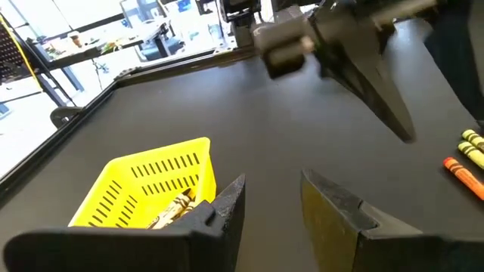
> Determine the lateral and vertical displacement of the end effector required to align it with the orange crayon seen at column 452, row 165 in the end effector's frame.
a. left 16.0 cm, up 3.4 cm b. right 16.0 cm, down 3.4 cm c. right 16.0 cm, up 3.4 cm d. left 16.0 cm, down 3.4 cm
b
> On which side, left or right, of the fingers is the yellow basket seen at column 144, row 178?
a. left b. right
a
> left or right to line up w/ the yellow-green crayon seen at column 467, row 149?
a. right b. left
a
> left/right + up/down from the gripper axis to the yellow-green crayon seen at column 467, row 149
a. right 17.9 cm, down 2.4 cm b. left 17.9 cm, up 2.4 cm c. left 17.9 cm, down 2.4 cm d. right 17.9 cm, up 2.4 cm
a
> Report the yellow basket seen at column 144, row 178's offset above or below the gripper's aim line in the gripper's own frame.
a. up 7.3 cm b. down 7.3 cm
b
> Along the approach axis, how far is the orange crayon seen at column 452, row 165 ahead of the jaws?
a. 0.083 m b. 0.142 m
a
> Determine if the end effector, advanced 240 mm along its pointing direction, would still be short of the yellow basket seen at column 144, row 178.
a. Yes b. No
b
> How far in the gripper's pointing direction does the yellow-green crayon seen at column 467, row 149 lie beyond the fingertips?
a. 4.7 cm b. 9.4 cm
b
